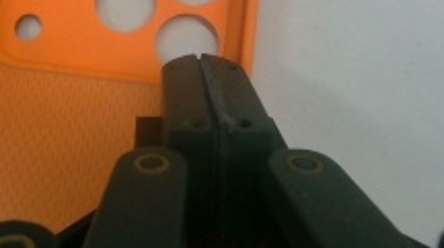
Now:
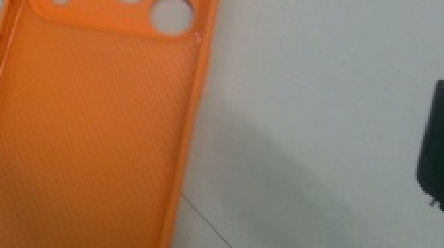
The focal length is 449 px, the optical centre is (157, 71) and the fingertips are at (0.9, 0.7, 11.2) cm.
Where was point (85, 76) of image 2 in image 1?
[73, 146]
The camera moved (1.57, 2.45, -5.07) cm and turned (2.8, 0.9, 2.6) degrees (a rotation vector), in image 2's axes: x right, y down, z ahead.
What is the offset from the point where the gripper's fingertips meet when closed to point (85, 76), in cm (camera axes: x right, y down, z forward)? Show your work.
Same point in image 1: (73, 146)
Lens distortion: small
With the camera's turn undone = (73, 146) rotated by (-2.8, -0.9, -2.6) degrees = (69, 173)
Shift in y = 173 - 76 = 97 px
Pixels from centre = 173 - 71 = 102 px
Depth = (focal length · move down - pixels from centre · move ahead) / shift = (449 · 2.45 - 102 · (-5.07)) / 97 = (1100.05 - (-517.14)) / 97 = 1617.19 / 97 = 16.7 cm
Right of the camera = (x - centre x) · depth / focal length = (85 - 157) · 16.7 / 449 = -2.7 cm
Down from the camera = (y - centre y) · depth / focal length = (76 - 71) · 16.7 / 449 = 0.2 cm
From the fingertips = (right, down, depth) - fingertips = (-2.7, 0.2, 16.7) - (0.9, 0.7, 11.2) = (-3.6, -0.5, 5.5) cm
Between the fingers? no
